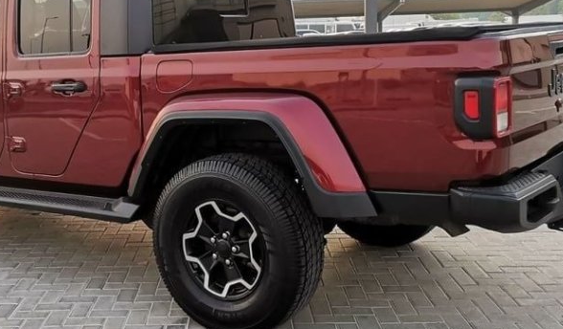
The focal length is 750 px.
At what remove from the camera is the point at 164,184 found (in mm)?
4385

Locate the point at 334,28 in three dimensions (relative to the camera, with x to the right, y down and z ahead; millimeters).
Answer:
(2558, -6632, 36469)

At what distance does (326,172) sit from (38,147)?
2101 mm

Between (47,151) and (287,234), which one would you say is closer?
(287,234)

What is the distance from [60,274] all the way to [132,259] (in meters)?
0.55

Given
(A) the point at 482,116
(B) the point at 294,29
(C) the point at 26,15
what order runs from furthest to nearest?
(B) the point at 294,29 > (C) the point at 26,15 > (A) the point at 482,116

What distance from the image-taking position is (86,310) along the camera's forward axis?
4350 millimetres

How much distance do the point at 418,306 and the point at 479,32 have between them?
182 cm

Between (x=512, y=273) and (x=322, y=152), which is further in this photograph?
(x=512, y=273)

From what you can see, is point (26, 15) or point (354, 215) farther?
point (26, 15)

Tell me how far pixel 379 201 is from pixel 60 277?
239 cm

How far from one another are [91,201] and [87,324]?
2.61 feet

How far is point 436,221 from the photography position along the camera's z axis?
11.8 feet

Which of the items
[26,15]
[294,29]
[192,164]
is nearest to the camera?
[192,164]

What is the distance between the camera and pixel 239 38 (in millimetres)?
5078

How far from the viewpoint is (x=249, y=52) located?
383 cm

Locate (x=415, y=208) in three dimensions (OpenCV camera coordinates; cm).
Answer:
(62, 20, 359)

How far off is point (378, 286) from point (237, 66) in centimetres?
180

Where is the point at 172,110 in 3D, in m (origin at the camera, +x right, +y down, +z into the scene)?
(-0.58, -0.29, 3.97)

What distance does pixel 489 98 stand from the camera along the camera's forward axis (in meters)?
3.26

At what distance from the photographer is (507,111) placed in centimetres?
338

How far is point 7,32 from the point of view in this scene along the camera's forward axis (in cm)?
491

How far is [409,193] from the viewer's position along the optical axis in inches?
142
